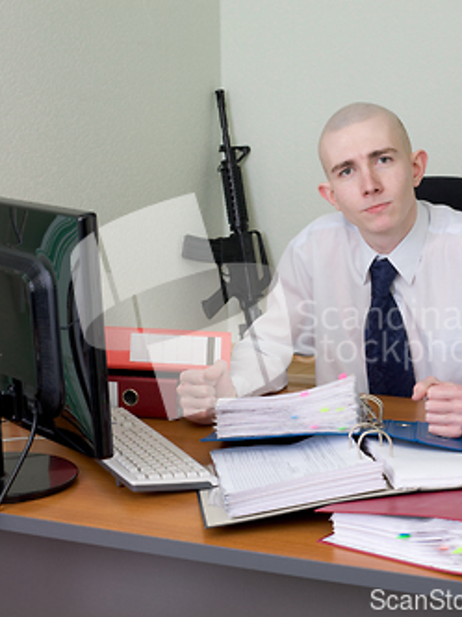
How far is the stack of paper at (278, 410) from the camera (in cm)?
111.7
